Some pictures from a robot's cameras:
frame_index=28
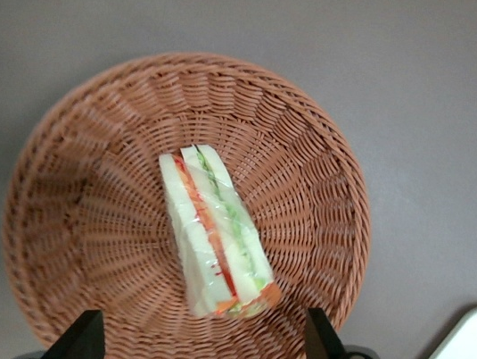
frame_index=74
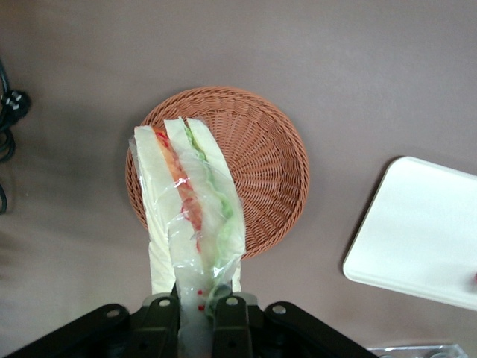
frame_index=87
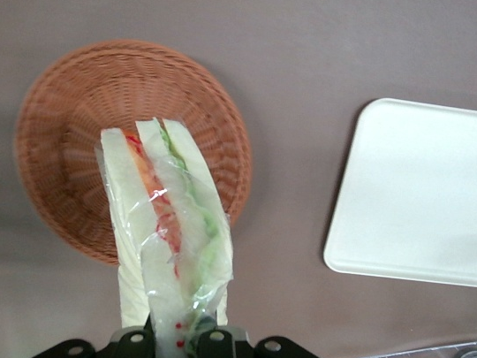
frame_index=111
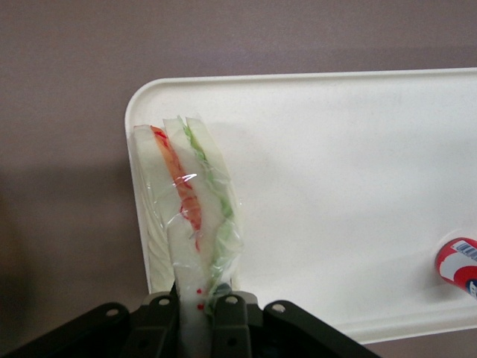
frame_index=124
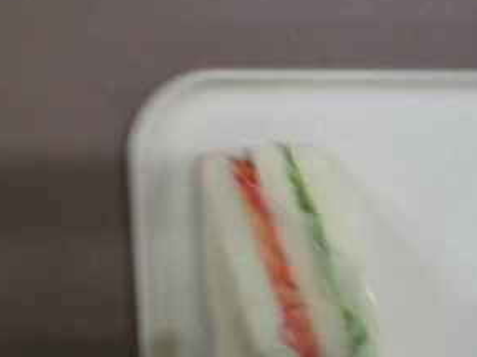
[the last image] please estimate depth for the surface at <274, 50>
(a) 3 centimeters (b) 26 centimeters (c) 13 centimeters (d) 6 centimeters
b
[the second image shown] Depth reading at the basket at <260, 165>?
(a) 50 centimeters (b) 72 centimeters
a
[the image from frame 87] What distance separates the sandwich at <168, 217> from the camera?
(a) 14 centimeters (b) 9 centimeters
a
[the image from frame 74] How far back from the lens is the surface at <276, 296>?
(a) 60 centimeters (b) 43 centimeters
a
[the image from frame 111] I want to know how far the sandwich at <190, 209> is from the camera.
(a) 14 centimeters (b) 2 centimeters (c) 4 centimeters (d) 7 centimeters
a
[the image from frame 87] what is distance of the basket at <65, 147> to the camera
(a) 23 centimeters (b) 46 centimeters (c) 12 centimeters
b
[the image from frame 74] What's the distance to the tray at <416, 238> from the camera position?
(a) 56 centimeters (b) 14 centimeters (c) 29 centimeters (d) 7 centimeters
a
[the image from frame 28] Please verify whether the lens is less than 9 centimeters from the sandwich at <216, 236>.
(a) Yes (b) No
b
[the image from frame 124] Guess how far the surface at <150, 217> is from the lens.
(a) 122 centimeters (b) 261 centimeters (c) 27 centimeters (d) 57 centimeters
c
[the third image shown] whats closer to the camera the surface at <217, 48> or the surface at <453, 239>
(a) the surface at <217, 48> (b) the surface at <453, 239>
a
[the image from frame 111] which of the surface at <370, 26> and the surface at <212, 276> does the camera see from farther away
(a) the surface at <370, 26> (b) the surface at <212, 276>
a
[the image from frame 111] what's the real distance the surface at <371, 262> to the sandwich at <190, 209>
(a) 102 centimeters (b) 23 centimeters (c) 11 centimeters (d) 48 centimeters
b
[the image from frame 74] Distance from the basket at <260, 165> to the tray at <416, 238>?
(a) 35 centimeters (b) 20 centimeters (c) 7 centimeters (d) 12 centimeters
a
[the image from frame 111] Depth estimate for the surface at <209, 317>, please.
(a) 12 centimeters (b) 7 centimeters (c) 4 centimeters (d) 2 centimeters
a
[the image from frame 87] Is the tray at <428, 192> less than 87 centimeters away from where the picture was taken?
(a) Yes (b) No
a
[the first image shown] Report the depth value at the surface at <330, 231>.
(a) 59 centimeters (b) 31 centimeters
b
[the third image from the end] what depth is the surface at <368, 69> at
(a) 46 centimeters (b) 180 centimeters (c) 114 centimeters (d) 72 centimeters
a
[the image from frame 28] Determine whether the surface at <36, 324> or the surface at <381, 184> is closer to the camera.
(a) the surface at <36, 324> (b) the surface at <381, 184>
a
